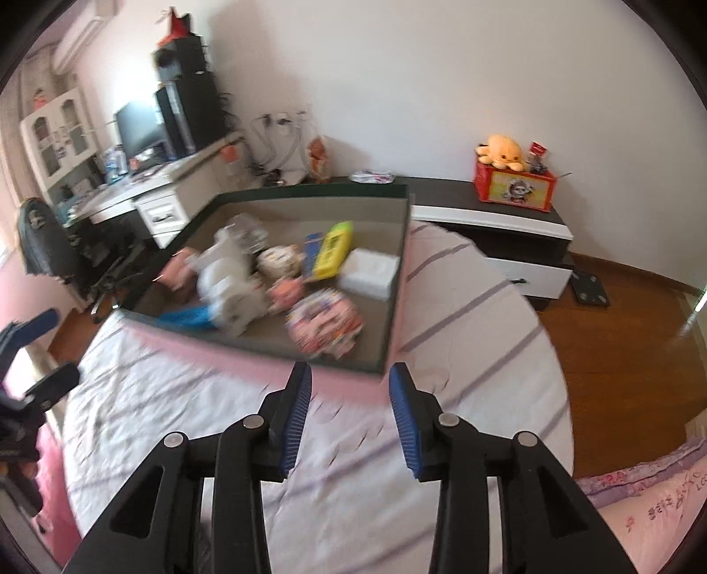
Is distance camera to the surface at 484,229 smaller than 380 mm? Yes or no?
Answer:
no
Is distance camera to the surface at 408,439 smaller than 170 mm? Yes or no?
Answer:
yes
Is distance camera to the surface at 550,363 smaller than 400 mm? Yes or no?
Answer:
yes
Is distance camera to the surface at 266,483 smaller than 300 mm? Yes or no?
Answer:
yes
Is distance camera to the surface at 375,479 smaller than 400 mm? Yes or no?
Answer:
yes
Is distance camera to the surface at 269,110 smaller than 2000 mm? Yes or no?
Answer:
yes
